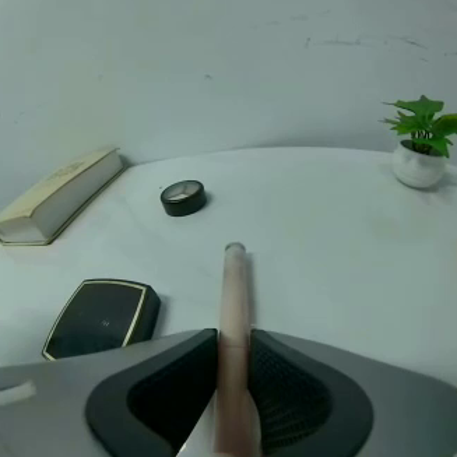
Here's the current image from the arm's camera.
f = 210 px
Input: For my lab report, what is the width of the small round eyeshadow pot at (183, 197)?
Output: about 0.047 m
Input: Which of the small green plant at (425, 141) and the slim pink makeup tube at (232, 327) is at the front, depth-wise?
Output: the slim pink makeup tube
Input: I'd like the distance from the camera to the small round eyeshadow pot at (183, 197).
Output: about 0.212 m
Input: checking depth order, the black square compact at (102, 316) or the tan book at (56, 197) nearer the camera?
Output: the black square compact
